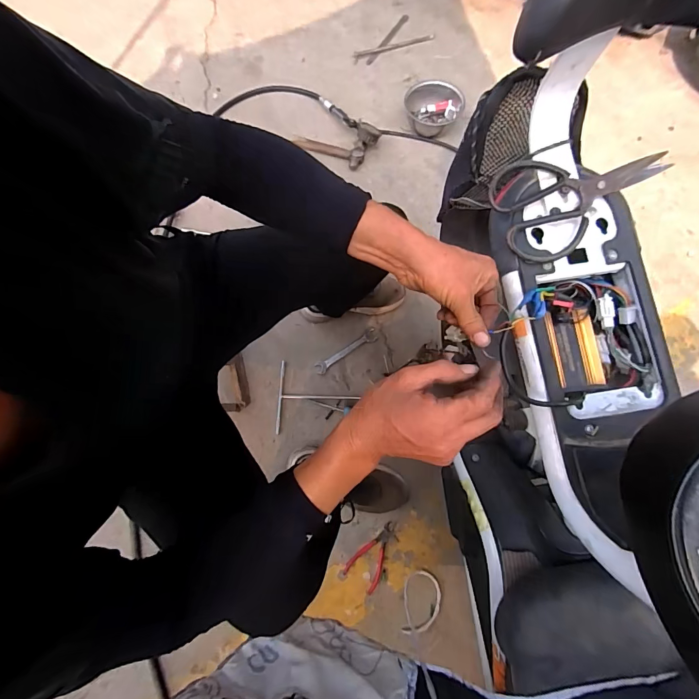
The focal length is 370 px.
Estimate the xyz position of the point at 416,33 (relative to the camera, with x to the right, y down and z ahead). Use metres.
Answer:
(0.243, -1.140, 1.336)

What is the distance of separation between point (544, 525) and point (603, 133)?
51.73 inches

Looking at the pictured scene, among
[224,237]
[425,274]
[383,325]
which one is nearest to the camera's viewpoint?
[425,274]

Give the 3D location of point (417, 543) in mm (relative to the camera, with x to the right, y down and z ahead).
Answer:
(159, 454, 864)

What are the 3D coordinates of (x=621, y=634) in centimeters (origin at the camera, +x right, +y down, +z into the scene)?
(32.8, 34.4, 44.6)

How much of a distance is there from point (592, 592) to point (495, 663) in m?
0.231

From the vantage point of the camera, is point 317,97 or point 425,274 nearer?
point 425,274

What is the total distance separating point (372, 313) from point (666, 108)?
1196 millimetres

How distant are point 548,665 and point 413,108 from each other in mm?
1374

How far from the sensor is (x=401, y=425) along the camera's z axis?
0.301m

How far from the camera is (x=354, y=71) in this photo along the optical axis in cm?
127.1

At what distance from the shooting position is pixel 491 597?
1.738 feet

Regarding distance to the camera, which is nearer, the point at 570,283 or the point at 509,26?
the point at 570,283

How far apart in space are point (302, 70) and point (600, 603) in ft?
5.161

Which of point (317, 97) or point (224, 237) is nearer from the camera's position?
point (224, 237)

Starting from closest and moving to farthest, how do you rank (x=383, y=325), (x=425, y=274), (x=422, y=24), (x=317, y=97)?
(x=425, y=274) < (x=383, y=325) < (x=317, y=97) < (x=422, y=24)

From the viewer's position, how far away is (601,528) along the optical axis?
1.195ft

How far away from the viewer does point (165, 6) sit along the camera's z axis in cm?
128.7

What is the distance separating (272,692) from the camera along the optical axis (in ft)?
1.609

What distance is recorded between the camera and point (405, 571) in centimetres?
85.4

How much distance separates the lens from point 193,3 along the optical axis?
1.285 metres

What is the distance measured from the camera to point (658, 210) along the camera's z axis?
1.096 metres

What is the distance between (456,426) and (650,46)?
1.778 meters
